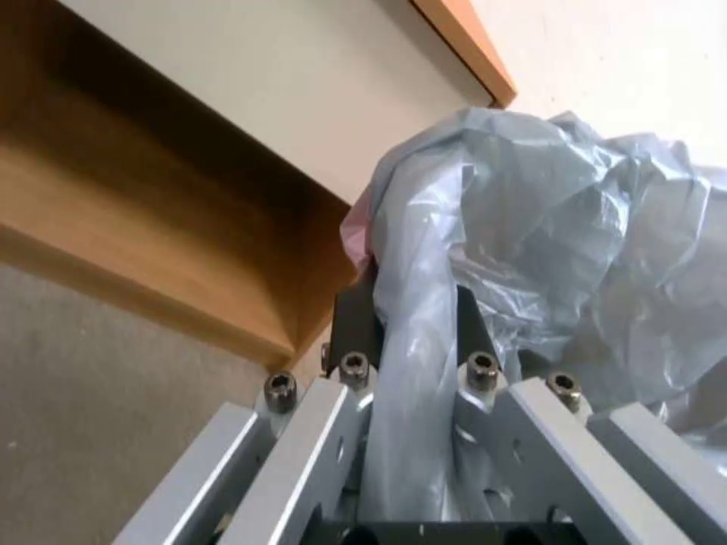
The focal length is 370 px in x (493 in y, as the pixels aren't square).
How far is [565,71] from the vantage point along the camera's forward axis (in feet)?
2.180

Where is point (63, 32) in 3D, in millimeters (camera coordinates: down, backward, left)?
(-225, -455, 371)

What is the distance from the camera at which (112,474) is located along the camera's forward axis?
38.3 cm

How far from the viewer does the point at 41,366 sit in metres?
0.383

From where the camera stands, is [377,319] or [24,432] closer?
[377,319]

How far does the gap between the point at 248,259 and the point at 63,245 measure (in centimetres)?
21.3

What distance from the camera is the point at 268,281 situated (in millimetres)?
545

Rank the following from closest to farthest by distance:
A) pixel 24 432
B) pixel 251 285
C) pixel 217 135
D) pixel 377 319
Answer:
1. pixel 377 319
2. pixel 24 432
3. pixel 251 285
4. pixel 217 135

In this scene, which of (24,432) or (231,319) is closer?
(24,432)

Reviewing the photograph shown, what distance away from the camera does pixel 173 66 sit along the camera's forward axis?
282mm

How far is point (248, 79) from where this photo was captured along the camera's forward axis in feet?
0.953

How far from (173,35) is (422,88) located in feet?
0.628

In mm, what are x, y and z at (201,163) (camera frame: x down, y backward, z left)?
(-126, -562, 246)

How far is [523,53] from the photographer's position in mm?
640

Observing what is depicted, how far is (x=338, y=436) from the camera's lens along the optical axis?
3.29 inches

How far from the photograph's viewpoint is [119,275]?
1.355ft

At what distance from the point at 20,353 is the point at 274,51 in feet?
1.174

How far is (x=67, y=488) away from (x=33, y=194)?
232 mm

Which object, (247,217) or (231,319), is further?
(247,217)

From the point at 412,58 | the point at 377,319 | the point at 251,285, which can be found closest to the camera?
the point at 377,319

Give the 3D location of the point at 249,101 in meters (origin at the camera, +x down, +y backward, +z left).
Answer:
(-0.105, -0.302, 0.093)

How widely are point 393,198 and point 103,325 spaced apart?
45.3 cm

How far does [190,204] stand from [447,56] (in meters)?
0.389
